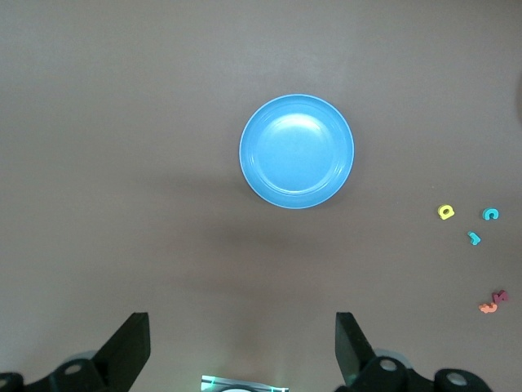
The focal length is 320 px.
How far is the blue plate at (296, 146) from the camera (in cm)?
55.3
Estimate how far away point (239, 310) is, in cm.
65.1
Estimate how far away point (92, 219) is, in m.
0.614
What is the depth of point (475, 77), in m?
0.529
